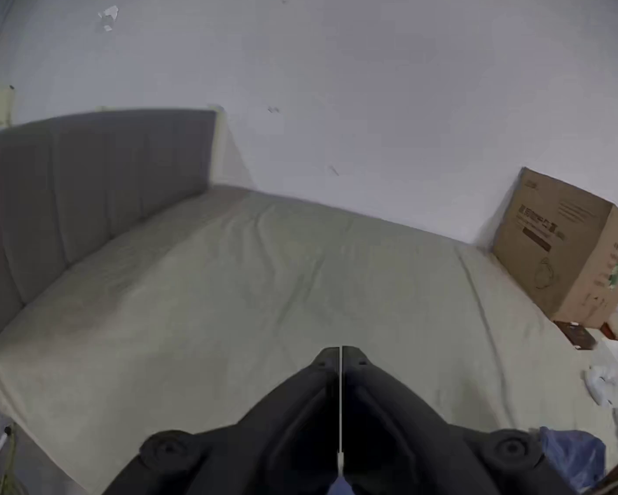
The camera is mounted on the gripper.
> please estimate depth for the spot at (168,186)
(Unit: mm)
805 millimetres.
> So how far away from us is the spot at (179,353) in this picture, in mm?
347 millimetres.
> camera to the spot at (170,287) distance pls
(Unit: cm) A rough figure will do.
48 centimetres.
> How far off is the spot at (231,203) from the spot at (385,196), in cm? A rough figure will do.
68 centimetres.
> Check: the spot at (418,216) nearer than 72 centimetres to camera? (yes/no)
No.
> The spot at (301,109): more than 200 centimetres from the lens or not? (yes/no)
No.
